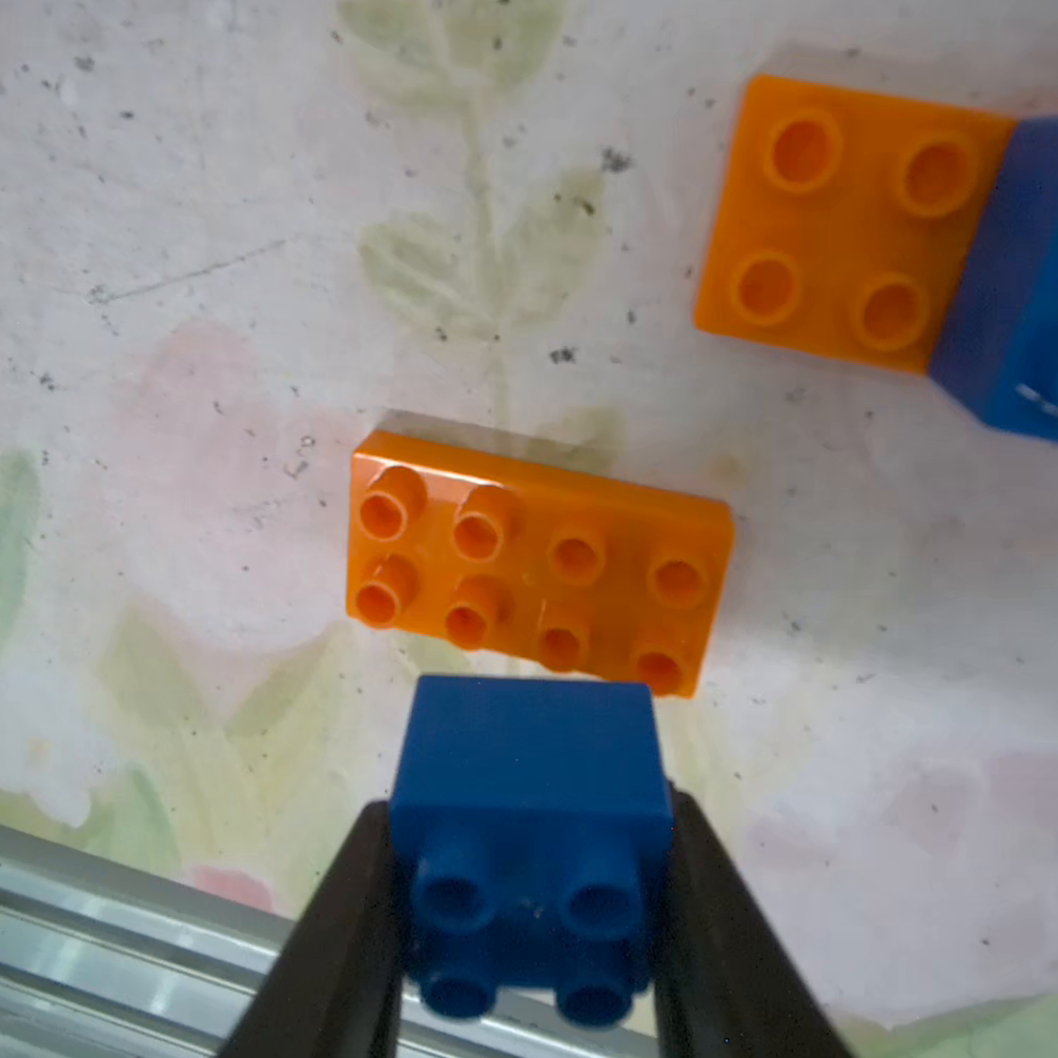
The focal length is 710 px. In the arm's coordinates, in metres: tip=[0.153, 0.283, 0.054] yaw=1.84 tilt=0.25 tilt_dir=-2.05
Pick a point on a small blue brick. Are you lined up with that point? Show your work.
Small blue brick: pixel (531, 821)
Where the gripper would land: (522, 837)
Offset right in the image ≈ 0.004 m
Offset up in the image ≈ 0.013 m
Image right, in the arm's axes = (cos(yaw), sin(yaw)) = (cos(1.84), sin(1.84)) = (-0.266, 0.964)
Image up, in the arm's axes = (-sin(yaw), cos(yaw)) = (-0.964, -0.266)
Move = offset right × image right + offset up × image up = 0.004 × (-0.266, 0.964) + 0.013 × (-0.964, -0.266) = (-0.014, 0.000) m
New position = tip + move = (0.153, 0.283) + (-0.014, 0.000) = (0.139, 0.283) m
Length of the move = √((-0.014)² + 0.000²) = 0.014 m
Lined up (within 0.02 m)? 0.014 < 0.02, so yes
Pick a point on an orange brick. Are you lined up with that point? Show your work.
Orange brick: pixel (560, 567)
Where the gripper would land: (522, 837)
Offset right in the image ≈ 0.000 m
Offset up in the image ≈ 0.024 m
Image right, in the arm's axes = (cos(yaw), sin(yaw)) = (cos(1.84), sin(1.84)) = (-0.266, 0.964)
Image up, in the arm's axes = (-sin(yaw), cos(yaw)) = (-0.964, -0.266)
Move = offset right × image right + offset up × image up = 0.000 × (-0.266, 0.964) + 0.024 × (-0.964, -0.266) = (-0.023, -0.006) m
New position = tip + move = (0.153, 0.283) + (-0.023, -0.006) = (0.130, 0.277) m
Length of the move = √((-0.023)² + (-0.006)²) = 0.024 m
Lined up (within 0.02 m)? 0.024 ≥ 0.02, so no
